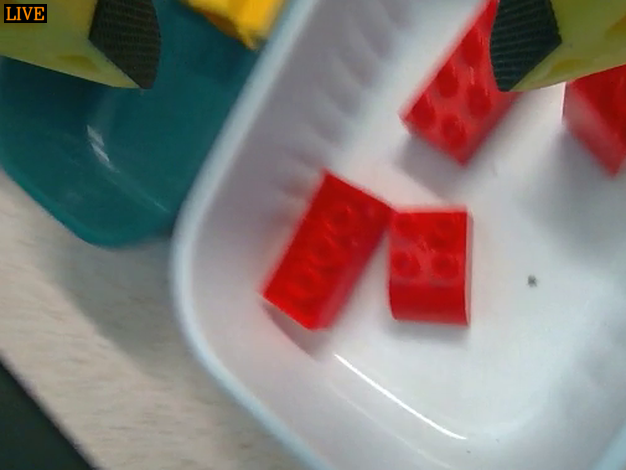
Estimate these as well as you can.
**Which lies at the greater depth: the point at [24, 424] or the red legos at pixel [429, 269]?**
point at [24, 424]

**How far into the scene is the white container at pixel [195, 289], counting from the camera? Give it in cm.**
19

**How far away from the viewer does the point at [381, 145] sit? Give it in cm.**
23

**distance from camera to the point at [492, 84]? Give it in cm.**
19

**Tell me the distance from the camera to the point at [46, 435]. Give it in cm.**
29

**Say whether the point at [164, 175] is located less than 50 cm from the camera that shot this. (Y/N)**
Y

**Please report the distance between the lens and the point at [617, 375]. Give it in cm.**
16

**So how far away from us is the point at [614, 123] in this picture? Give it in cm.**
16

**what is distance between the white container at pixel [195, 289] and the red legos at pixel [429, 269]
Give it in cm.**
9

